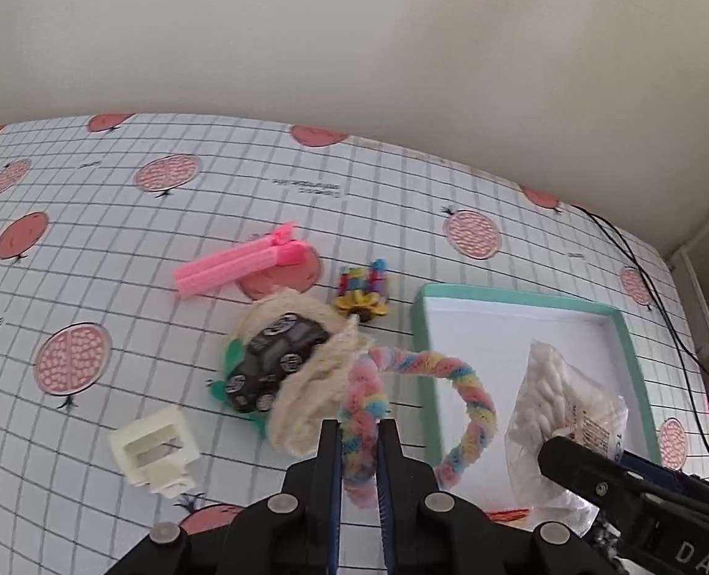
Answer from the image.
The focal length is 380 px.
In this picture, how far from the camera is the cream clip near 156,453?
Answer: 203 mm
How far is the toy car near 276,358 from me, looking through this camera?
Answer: 208 mm
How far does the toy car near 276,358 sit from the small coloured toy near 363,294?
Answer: 97 mm
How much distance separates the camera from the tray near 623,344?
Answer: 306 mm
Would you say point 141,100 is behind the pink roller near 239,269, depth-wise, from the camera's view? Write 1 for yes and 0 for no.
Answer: 1
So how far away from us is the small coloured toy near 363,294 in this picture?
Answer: 282 mm
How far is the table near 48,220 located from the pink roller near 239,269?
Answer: 251 mm
